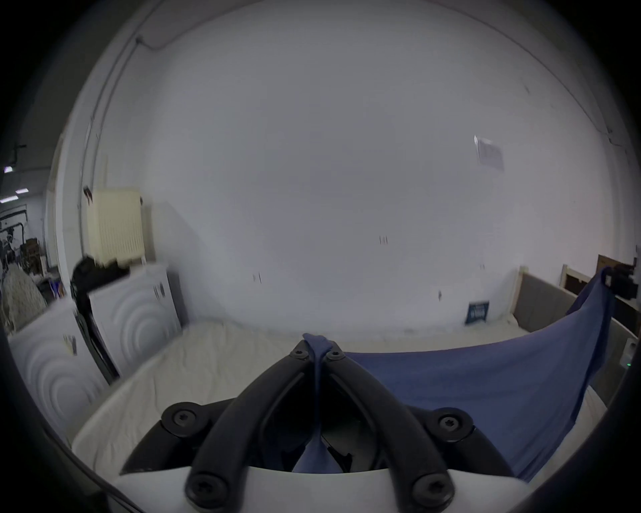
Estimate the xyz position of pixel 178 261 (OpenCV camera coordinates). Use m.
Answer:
(-0.940, 0.025, 1.035)

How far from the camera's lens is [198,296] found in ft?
3.494

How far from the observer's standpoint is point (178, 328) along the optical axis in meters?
0.979

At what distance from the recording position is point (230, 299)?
1.031 meters

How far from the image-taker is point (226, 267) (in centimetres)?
99.0

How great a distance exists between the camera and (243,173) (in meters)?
0.862

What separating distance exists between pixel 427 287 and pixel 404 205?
43.4 cm

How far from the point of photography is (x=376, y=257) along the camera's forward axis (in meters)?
0.879

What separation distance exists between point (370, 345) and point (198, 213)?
1168 millimetres

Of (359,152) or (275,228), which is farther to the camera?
(275,228)

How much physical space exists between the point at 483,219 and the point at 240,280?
1380 millimetres

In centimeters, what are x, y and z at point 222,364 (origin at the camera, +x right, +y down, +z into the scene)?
(-41.0, 44.4, 64.3)

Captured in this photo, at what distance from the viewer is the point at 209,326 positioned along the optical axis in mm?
905

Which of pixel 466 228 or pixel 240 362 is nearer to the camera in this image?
pixel 240 362

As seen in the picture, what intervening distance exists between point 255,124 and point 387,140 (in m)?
0.666

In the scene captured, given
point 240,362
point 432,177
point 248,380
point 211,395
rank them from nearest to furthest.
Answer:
point 211,395 → point 248,380 → point 240,362 → point 432,177

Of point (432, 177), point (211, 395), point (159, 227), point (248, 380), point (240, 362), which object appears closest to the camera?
point (211, 395)

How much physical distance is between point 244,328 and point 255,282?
25.9cm

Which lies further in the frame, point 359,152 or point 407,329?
point 407,329

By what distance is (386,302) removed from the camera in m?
0.918

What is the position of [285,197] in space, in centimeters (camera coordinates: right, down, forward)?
(-16.9, -28.5, 86.7)

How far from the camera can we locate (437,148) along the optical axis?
725mm

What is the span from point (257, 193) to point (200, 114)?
2.356ft
